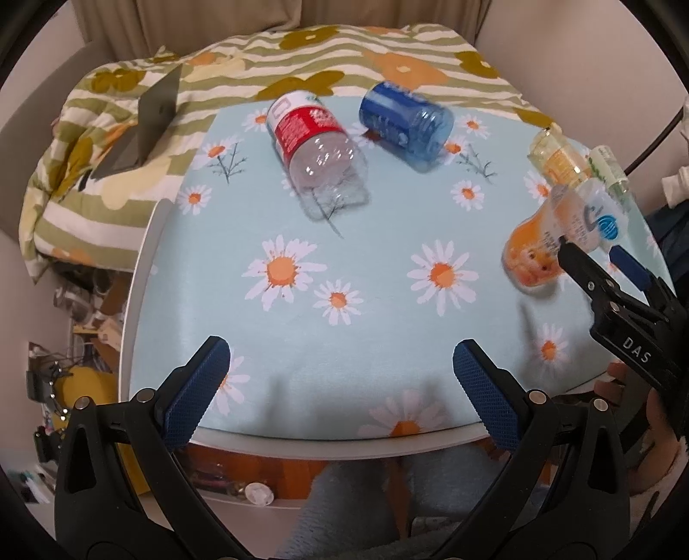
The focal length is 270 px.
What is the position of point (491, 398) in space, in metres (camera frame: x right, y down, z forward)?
(0.053, 0.047, 0.074)

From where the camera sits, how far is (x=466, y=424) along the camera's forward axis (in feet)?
0.526

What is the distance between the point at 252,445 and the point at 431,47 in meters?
1.356

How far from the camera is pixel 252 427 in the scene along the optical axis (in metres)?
0.159

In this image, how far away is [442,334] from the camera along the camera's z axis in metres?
0.193

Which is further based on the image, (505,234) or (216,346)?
(505,234)

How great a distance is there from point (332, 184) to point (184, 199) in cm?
15.9

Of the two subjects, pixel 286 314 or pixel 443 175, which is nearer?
pixel 286 314

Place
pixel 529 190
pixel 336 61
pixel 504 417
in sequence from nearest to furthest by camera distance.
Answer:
pixel 504 417 → pixel 529 190 → pixel 336 61

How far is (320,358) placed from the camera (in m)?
0.185

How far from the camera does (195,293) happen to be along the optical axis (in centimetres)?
20.2

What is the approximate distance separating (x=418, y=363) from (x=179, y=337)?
192mm

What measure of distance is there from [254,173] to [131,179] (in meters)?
0.544

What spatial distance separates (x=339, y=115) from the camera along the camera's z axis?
302mm

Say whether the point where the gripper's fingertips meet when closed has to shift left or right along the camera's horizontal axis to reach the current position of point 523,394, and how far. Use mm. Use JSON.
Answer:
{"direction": "right", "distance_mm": 61}

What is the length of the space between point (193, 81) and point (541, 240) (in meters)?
1.063

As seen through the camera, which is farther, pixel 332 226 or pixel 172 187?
pixel 172 187

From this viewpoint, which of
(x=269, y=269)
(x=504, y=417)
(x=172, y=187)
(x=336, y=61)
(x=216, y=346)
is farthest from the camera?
(x=336, y=61)

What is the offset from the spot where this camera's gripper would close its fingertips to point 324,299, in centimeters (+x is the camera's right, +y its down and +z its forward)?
(-1.5, -0.7, 7.4)

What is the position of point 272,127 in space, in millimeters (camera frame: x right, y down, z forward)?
(-70, -135, 233)

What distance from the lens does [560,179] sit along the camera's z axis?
0.242m

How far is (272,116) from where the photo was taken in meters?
0.232

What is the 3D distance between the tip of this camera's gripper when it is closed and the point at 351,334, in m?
0.066

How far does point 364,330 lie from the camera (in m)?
0.195

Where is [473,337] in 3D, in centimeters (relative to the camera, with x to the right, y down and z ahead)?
(10.6, 6.0, 19.1)

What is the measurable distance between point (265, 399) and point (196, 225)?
0.173 meters

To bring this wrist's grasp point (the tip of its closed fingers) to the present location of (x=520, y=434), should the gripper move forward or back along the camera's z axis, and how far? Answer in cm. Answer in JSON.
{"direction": "back", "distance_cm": 7.6}
